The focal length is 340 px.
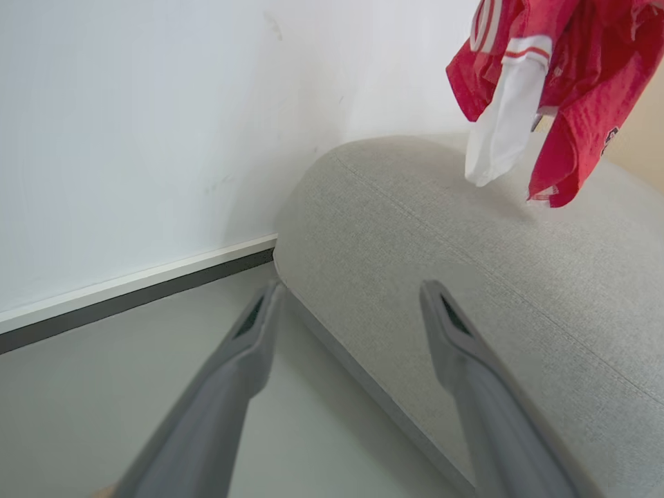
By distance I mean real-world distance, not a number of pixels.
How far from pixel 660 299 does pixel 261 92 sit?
1.850 feet

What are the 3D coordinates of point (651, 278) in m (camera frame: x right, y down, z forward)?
(0.385, 0.035, 0.384)

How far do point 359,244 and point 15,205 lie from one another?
381 mm

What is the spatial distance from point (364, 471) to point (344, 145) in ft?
1.523

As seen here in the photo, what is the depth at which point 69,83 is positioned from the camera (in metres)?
0.336

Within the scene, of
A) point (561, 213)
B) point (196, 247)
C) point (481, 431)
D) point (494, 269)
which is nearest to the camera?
point (481, 431)

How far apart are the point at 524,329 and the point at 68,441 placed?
0.529 meters

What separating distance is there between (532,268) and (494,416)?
1.122 ft

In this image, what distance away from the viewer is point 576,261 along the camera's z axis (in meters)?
0.367

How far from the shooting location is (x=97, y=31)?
32.8cm

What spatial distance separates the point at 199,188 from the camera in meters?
0.514

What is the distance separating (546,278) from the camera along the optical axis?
0.342 m

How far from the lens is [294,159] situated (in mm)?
615

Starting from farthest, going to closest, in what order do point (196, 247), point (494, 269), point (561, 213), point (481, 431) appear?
point (196, 247), point (561, 213), point (494, 269), point (481, 431)

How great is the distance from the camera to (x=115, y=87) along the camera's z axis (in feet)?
1.198

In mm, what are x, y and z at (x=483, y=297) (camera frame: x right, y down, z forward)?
(157, 50, 343)

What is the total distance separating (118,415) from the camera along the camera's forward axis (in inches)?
16.83

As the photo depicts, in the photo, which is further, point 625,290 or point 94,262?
point 94,262

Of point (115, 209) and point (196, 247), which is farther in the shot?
point (196, 247)

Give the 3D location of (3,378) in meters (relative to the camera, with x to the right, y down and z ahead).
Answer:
(-0.421, 0.166, 0.419)

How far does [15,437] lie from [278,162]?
1.668 feet

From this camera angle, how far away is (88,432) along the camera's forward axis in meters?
0.401

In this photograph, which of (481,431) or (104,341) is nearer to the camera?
(481,431)
